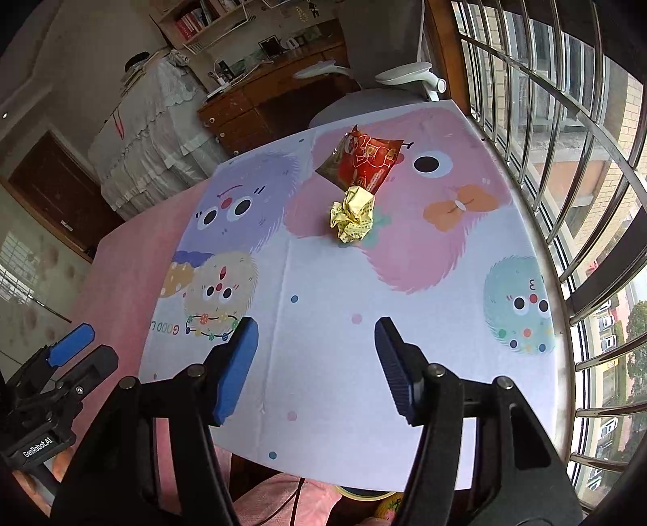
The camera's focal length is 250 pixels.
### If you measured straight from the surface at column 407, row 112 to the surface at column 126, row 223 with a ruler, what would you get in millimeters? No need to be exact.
1887

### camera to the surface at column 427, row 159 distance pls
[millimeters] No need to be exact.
389

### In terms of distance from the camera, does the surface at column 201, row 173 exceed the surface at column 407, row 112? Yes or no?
yes

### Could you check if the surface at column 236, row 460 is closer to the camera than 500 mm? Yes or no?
yes

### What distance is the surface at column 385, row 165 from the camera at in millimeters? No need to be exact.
391

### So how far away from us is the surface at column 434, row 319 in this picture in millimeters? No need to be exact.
256

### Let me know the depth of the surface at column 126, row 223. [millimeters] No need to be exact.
1443

